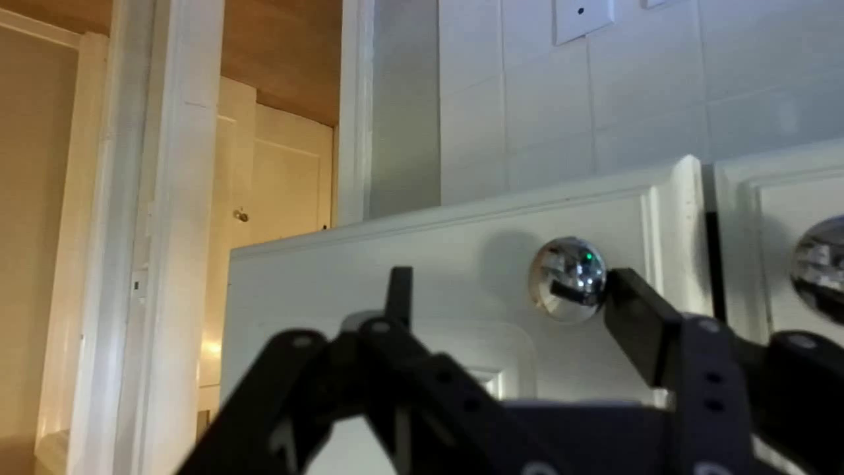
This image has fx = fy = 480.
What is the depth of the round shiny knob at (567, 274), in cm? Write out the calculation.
True span ~ 3.0 cm
Endpoints: (559, 320), (575, 237)
Span in the image = sqrt((575 - 559)**2 + (320 - 237)**2) = 85 px
Depth = focal length * true span / span in the image = 480 * 3.0 / 85 = 16.9 cm
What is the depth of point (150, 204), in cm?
149.4
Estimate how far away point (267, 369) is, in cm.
10.4
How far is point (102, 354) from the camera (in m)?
1.53
